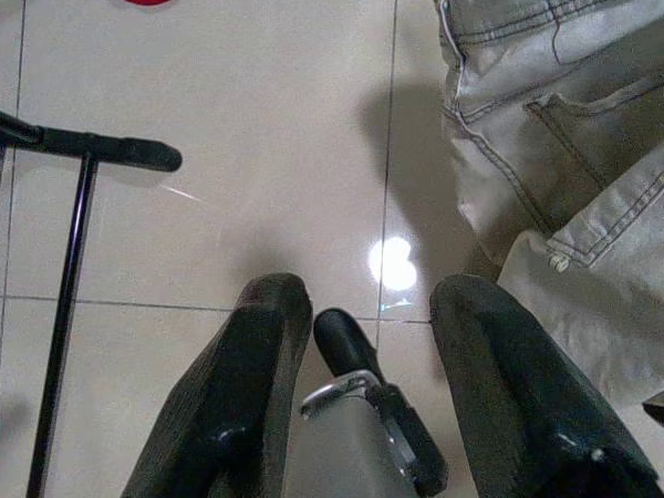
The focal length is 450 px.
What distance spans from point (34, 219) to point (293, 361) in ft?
2.38

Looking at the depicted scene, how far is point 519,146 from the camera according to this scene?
1.185 ft

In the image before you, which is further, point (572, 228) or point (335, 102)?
point (335, 102)

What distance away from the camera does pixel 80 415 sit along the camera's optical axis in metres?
0.67

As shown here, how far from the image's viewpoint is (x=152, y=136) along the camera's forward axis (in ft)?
2.19

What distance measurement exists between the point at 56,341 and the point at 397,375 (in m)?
0.51

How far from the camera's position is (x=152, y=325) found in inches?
26.83

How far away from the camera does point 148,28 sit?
0.67 m

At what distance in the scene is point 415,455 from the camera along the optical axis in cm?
28.2

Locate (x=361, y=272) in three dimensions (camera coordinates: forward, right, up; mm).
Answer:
(666, 43, -35)

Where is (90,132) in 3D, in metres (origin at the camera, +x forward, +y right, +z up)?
(0.668, -0.360, 0.174)

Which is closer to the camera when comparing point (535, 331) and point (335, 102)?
point (535, 331)

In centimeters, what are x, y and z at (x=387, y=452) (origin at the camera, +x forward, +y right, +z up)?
(27.5, 3.4, -12.5)

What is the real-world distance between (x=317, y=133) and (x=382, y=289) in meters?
0.25

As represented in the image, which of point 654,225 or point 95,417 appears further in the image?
point 95,417

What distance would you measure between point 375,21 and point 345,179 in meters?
0.24

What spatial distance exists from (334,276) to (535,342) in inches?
23.63

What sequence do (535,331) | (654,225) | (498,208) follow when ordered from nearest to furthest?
(535,331) < (654,225) < (498,208)

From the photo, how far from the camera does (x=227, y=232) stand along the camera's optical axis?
0.67 m

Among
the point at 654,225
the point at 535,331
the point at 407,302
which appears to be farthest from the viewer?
the point at 407,302

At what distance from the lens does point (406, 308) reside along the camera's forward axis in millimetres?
662

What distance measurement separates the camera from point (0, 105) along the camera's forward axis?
668 millimetres

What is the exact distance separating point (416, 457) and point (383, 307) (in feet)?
1.27
